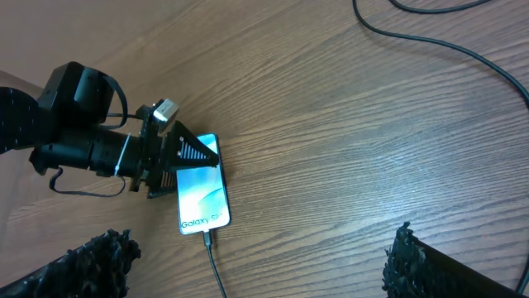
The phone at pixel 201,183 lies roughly 13.3 inches from the fingertips.
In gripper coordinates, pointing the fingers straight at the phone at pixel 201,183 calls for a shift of 3.8 inches left and 6.0 inches down.
